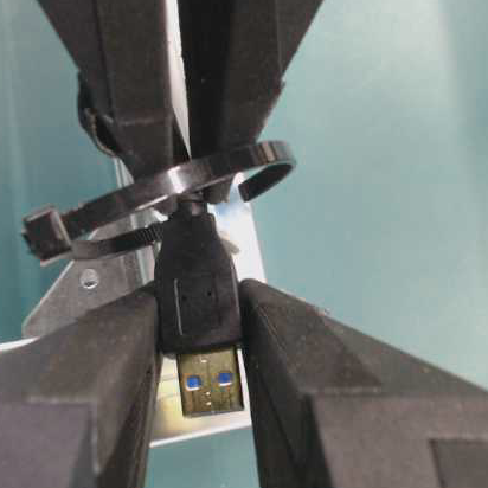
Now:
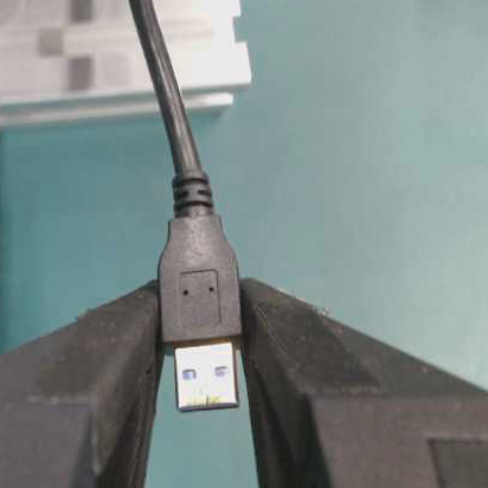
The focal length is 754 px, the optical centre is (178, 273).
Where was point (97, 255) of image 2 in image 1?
out of view
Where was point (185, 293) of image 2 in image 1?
moved
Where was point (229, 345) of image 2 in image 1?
moved
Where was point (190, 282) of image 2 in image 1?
moved
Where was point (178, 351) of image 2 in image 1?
moved
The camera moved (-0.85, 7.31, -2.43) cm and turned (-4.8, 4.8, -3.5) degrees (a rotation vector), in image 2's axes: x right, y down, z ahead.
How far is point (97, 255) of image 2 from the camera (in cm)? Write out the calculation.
Match in image 1: out of view, so can't triangulate
Estimated depth ≈ 22.3 cm
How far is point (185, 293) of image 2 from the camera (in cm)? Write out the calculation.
Match in image 1: it moved, so can't triangulate
Estimated depth ≈ 13.2 cm
